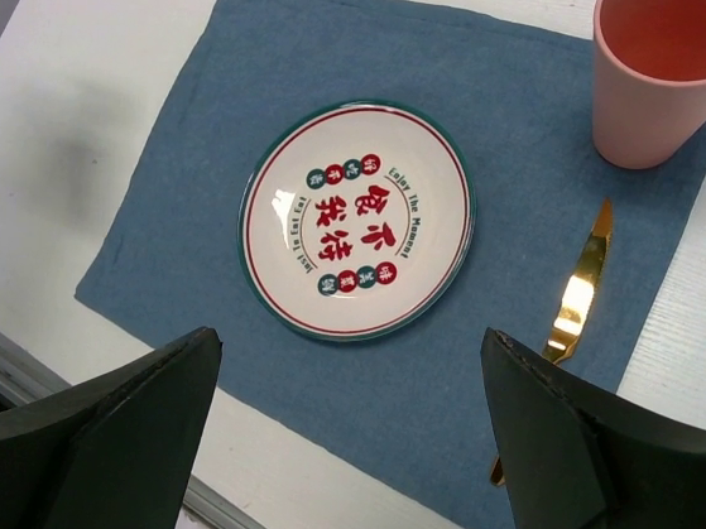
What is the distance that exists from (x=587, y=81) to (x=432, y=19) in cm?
14.5

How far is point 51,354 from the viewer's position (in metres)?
0.50

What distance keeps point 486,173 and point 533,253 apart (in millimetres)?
73

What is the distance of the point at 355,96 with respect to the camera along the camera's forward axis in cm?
44.1

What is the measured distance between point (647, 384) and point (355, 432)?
0.682ft

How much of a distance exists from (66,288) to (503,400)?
1.683 feet

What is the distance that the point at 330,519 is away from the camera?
367mm

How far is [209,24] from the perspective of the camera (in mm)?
524

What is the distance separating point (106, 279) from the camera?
0.49 metres

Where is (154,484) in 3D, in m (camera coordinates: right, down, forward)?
(-0.042, 0.047, 0.104)

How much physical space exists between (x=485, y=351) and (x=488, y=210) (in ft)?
0.82

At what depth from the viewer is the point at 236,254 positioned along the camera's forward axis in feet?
1.47

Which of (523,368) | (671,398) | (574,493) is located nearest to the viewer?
(574,493)

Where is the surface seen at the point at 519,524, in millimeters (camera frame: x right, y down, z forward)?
(39, 60, 110)

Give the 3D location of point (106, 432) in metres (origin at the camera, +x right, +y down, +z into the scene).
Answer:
(-0.043, 0.029, 0.085)

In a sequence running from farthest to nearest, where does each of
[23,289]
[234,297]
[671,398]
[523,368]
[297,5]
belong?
[23,289]
[297,5]
[234,297]
[671,398]
[523,368]

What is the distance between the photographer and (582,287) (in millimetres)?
341

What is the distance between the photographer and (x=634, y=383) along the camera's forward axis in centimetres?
31.8

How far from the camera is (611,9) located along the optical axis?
270mm

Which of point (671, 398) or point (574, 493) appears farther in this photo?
point (671, 398)

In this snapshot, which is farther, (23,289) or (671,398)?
(23,289)

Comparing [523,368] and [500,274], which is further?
[500,274]

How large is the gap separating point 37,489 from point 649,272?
35.9 centimetres
